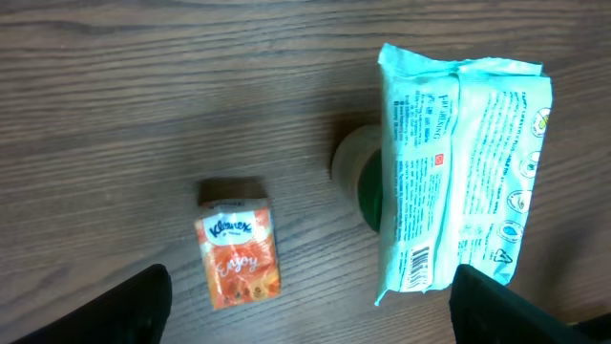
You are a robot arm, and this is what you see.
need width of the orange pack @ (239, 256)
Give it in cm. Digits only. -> 5.0
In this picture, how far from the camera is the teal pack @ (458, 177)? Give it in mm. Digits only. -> 138
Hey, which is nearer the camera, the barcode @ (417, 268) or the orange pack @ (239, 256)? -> barcode
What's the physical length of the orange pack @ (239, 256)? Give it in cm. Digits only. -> 7.9
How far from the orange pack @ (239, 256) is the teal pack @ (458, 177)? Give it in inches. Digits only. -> 6.0
